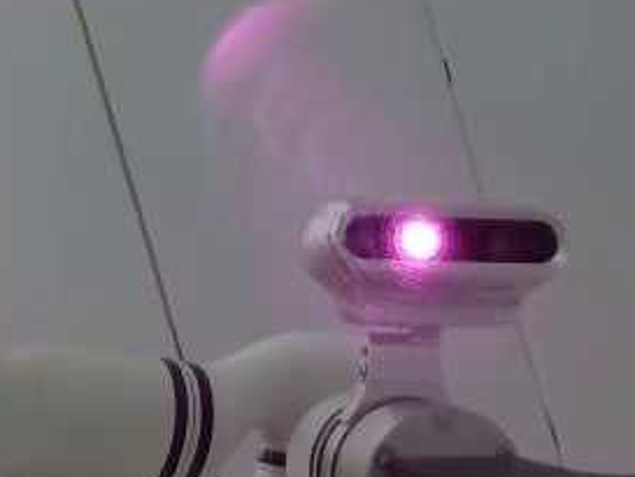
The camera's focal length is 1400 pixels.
Q1. The surface at (245, 145) and the surface at (445, 50): distance? Reply in plain English.
A1. That's roughly 0.8 ft.

Q2. The surface at (117, 164) is how far from the camera? Reply in plain English.
A2. 5.3 ft from the camera.

Q3. Give me the depth of the surface at (75, 289). Reply in plain English.
A3. Around 5.3 ft.

Q4. Depth to the surface at (445, 50), please. Reply in plain English.
A4. Estimated at 5.0 ft.

